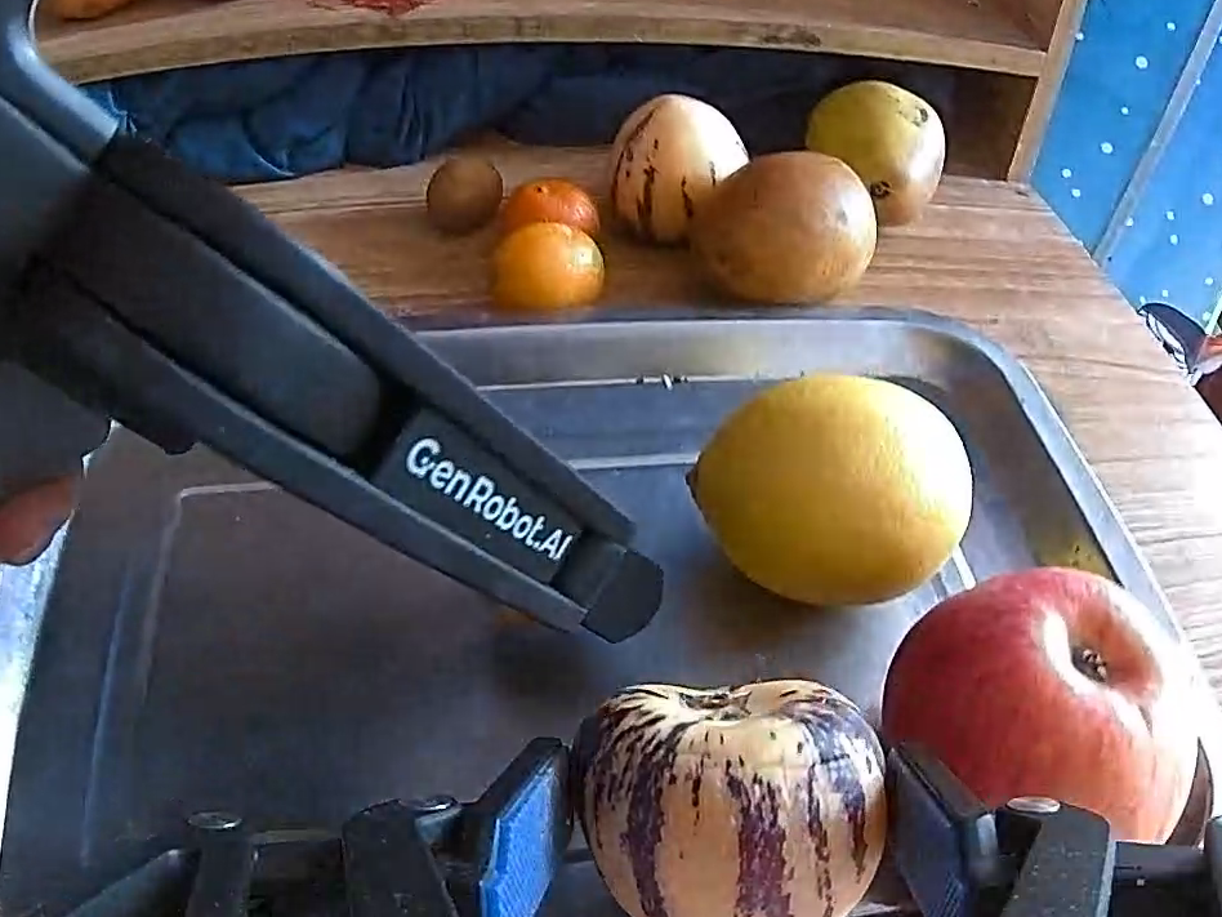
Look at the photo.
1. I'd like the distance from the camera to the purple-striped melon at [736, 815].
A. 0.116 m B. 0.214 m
A. 0.116 m
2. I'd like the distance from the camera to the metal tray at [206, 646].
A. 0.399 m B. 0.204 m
B. 0.204 m
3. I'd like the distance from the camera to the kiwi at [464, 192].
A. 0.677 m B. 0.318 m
B. 0.318 m
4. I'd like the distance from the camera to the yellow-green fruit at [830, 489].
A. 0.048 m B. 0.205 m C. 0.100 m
B. 0.205 m
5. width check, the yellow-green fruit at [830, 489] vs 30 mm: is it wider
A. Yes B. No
A. Yes
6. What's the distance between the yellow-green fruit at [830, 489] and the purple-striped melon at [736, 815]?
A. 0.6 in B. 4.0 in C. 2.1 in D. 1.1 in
B. 4.0 in
